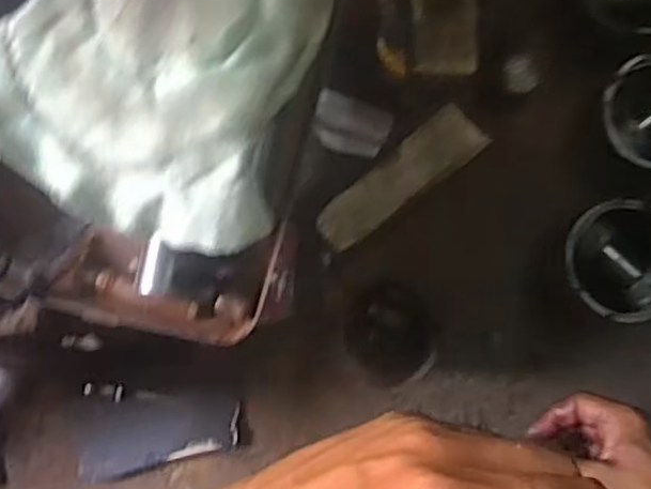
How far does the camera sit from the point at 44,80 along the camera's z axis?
254mm

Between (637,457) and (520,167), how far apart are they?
0.275 m

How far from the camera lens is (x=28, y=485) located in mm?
662

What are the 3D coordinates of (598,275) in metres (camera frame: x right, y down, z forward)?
(0.214, 0.024, 0.563)

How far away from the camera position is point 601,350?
60.9 cm

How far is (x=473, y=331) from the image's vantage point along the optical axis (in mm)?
653

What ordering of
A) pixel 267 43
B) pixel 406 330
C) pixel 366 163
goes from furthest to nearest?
pixel 366 163, pixel 406 330, pixel 267 43

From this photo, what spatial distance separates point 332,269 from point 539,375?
0.654 ft

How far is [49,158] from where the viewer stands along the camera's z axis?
0.253 m

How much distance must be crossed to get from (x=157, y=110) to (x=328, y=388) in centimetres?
44.0

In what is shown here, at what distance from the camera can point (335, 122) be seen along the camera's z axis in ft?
2.076

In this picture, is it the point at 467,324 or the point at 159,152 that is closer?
the point at 159,152

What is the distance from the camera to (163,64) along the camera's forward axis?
9.39 inches

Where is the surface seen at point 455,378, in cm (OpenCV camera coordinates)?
(11.4, 11.4, 64.1)

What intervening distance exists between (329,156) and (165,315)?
0.362 m

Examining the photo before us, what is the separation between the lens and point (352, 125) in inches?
24.97

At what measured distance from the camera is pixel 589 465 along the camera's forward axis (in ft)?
1.524

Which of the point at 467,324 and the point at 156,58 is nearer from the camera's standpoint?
the point at 156,58

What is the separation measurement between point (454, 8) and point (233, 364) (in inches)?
13.86

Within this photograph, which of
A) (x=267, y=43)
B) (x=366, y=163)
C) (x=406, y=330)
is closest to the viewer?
(x=267, y=43)

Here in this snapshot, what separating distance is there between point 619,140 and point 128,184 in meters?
0.442

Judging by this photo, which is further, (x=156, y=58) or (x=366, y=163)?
(x=366, y=163)

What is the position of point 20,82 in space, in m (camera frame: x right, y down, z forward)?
(-0.103, -0.056, 0.257)
